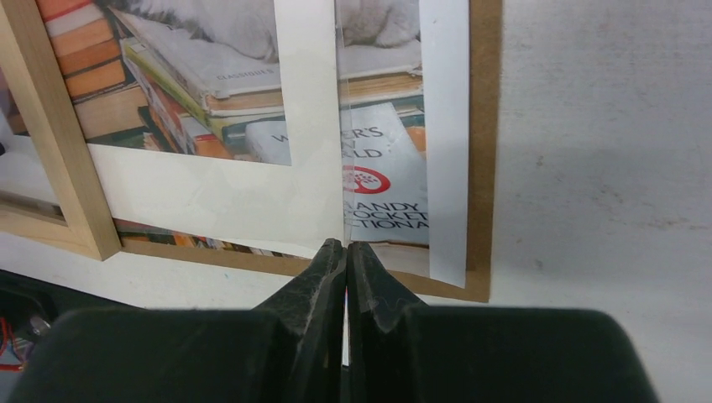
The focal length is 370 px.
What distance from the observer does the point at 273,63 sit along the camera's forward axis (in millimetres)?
146

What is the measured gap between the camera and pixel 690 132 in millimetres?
111

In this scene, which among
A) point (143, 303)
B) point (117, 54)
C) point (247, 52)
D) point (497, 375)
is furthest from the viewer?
point (143, 303)

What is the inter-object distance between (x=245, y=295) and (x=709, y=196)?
0.717ft

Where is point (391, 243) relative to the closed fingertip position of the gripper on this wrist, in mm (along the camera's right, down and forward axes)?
(20, 1, 16)

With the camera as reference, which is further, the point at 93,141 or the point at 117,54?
the point at 93,141

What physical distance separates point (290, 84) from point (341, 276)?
8.2cm

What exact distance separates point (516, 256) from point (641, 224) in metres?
0.044

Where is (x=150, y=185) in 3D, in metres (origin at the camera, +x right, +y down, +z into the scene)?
(-0.115, -0.009, 0.205)

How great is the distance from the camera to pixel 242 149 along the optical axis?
17.0 centimetres

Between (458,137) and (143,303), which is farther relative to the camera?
(143,303)

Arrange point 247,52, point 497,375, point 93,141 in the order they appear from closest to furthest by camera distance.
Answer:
point 497,375, point 247,52, point 93,141

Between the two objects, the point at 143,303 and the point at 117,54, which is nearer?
the point at 117,54

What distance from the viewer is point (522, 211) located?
0.140 meters

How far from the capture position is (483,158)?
136 millimetres

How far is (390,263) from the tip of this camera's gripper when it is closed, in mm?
31

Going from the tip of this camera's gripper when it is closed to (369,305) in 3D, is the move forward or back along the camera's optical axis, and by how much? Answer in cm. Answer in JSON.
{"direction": "back", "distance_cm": 6.8}

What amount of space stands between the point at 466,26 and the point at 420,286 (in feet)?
0.361

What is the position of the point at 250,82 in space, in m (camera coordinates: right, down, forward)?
(-0.043, -0.050, 0.153)

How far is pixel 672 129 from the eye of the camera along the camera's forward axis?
0.113m

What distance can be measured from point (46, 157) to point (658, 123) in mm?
290

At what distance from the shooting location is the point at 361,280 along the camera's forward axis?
0.328 feet

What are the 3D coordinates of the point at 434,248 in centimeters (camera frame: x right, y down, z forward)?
(3.5, 2.1, 15.8)

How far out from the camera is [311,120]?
0.151 meters

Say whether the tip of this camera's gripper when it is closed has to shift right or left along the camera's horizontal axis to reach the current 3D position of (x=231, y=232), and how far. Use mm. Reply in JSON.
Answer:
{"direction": "left", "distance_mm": 64}

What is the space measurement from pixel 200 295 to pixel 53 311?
0.199 metres

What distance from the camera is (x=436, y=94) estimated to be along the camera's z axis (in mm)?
131
